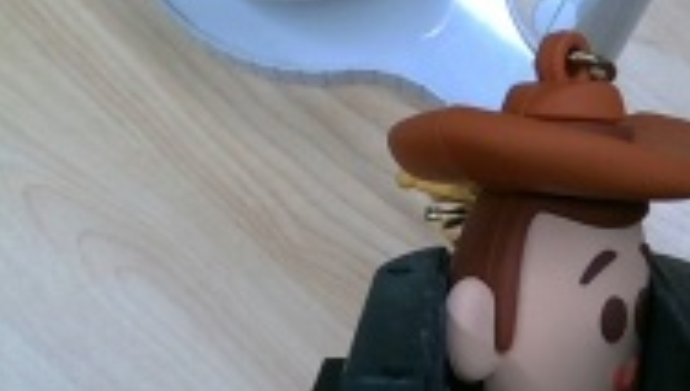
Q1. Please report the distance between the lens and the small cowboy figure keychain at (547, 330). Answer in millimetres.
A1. 88 mm

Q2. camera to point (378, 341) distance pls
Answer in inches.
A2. 3.2 in

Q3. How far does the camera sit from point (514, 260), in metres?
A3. 0.089 m

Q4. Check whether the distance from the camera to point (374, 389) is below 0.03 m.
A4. no

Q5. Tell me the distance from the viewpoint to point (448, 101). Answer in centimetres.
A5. 33.3 cm

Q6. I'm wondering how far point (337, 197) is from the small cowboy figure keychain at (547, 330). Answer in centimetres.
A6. 25.8 cm

